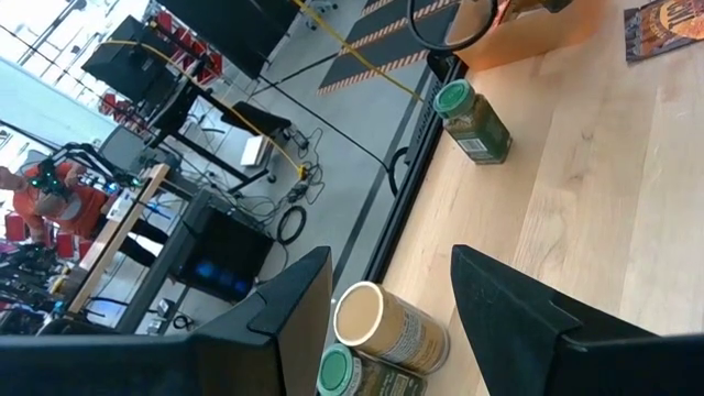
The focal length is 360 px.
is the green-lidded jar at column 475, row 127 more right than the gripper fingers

Yes

